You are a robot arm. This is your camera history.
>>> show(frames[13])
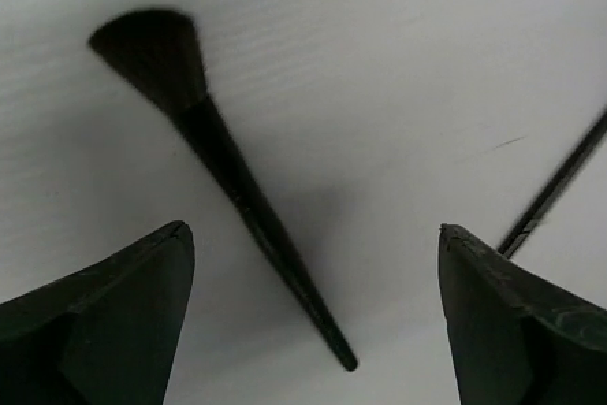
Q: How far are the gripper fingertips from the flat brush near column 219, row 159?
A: The fingertips are 0.053 metres from the flat brush near column 219, row 159.
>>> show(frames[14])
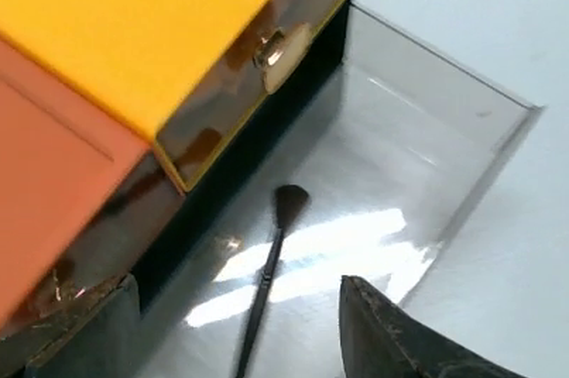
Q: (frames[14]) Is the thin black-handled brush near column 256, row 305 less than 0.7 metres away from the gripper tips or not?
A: Yep.
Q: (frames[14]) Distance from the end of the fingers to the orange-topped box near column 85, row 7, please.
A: roughly 0.175 metres
